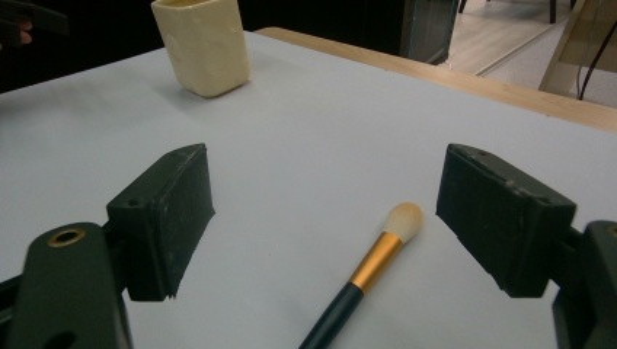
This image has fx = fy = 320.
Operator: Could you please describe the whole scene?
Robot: A brush with a dark handle, a gold-coloured band and pale bristles lies on a white surface between two dark gripper fingers. A cream-coloured, cup-like container stands farther back on the left. Beyond the wooden edge of the surface, part of a floor and some furniture legs can be seen.
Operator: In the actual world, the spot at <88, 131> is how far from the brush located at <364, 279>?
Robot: 0.365 metres
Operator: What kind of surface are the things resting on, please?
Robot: They are on a flat white tabletop with a light wooden edge.
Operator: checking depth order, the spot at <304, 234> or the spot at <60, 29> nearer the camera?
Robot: the spot at <304, 234>
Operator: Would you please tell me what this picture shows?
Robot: The picture shows a robot gripper's two dark fingers over a white surface, with a small brush between them and a cream-coloured container behind.
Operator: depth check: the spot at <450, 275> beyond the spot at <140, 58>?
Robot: nope
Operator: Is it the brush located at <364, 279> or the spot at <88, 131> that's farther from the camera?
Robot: the spot at <88, 131>
